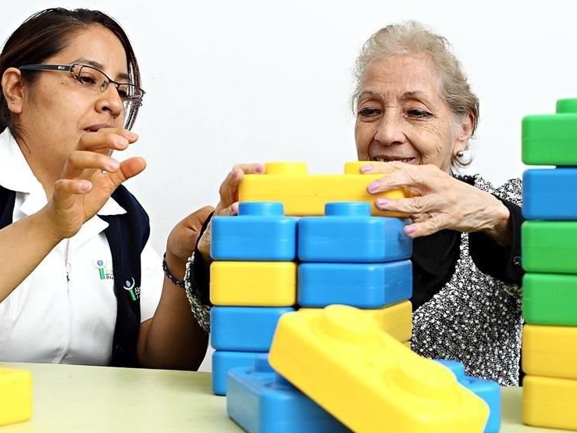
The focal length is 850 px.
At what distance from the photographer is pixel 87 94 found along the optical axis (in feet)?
5.80

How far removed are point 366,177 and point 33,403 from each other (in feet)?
1.54

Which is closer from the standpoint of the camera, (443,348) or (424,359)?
(424,359)

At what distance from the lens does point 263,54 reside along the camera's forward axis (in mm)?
2311

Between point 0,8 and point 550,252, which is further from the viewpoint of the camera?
point 0,8

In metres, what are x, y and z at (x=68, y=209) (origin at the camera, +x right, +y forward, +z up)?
(-0.30, 1.15, 0.01)

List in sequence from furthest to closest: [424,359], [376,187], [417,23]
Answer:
[417,23], [376,187], [424,359]

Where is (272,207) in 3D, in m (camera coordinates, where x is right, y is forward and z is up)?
(-0.02, 0.99, 0.01)

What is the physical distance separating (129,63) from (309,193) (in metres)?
0.98

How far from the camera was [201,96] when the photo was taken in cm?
235

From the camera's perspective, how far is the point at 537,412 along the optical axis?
869 mm

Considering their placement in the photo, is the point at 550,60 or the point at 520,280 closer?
the point at 520,280

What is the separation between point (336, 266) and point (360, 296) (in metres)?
0.04

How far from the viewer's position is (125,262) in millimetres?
1794

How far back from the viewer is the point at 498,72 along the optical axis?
222cm

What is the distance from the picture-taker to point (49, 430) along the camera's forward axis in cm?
85

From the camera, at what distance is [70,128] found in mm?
1744

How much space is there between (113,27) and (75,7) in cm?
59

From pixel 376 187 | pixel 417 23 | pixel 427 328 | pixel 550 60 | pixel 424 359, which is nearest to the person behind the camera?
pixel 424 359

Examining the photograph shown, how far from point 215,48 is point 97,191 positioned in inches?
47.1

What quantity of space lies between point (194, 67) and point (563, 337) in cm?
168

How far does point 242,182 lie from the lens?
1091 mm

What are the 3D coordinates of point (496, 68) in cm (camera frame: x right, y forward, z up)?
(54, 221, 38)
